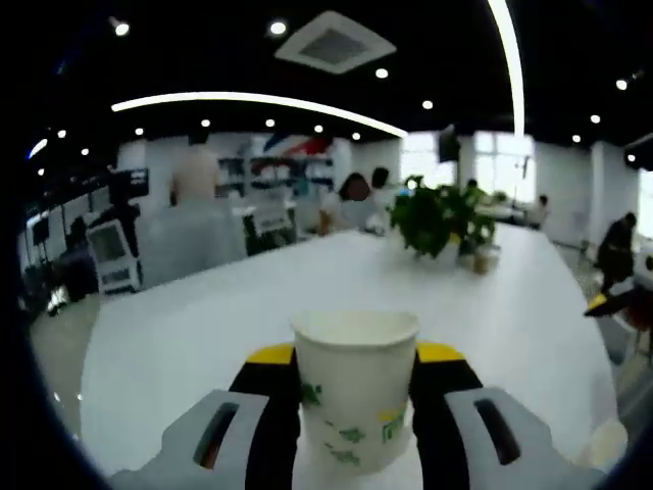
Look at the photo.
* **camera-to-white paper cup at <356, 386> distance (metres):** 0.08
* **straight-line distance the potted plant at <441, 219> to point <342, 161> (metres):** 6.00
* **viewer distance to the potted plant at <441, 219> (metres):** 0.57
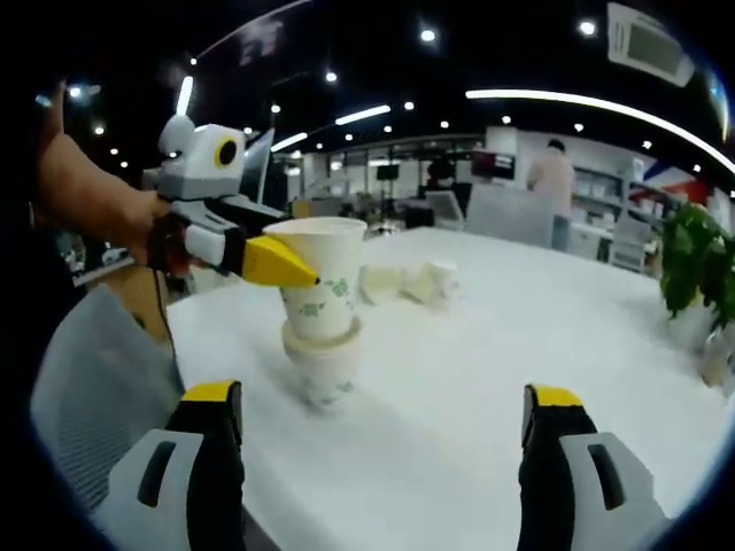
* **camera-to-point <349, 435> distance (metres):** 0.19
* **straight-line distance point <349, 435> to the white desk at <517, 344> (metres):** 0.27
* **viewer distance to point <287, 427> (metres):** 0.20
